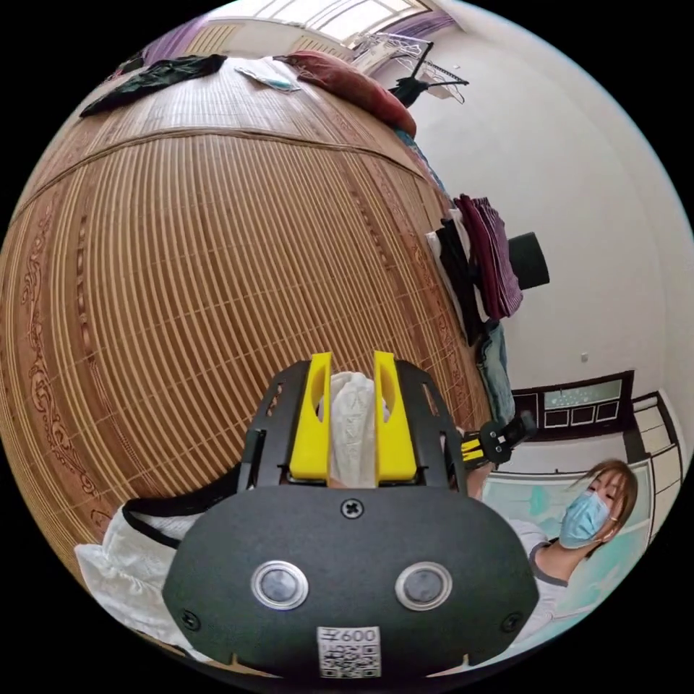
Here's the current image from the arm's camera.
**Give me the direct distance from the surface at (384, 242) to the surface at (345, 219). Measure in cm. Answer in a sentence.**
The distance from the surface at (384, 242) to the surface at (345, 219) is 9.8 centimetres.

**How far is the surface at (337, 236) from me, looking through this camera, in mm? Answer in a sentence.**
The camera is separated from the surface at (337, 236) by 327 millimetres.

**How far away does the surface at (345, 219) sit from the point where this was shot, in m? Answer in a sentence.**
The estimated depth of the surface at (345, 219) from the camera is 0.342 metres.

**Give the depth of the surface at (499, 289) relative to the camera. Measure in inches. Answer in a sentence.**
The surface at (499, 289) appears at a camera distance of 16.8 inches.

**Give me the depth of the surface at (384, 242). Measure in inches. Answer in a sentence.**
The camera sees the surface at (384, 242) at a depth of 15.5 inches.

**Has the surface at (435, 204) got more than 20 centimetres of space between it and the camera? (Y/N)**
Y

